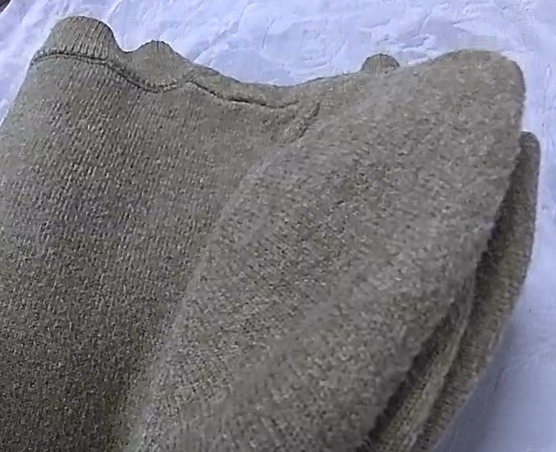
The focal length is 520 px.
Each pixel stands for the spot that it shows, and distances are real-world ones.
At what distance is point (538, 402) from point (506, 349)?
30 millimetres

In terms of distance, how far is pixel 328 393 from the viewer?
0.236ft

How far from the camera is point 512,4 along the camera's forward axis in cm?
31.6

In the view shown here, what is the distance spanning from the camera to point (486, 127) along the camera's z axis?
0.283 ft

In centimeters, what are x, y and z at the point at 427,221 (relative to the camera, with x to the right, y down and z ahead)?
(2.4, -0.2, 8.0)

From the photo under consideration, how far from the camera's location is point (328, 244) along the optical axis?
86 millimetres

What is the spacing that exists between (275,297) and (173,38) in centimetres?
40.9

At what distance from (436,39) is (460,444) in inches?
9.91

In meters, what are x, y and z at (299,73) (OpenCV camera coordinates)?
(0.017, -0.109, 0.355)

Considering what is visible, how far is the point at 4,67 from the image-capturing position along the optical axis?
596mm

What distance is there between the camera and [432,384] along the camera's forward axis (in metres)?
0.08

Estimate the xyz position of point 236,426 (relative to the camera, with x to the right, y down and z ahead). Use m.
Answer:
(-0.006, 0.030, 0.074)

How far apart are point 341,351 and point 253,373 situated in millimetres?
15

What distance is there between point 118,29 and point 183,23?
0.293 feet

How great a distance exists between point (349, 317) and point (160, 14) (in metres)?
0.47

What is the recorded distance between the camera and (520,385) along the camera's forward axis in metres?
0.22

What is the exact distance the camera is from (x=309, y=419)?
0.233ft

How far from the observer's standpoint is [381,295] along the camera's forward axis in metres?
0.08
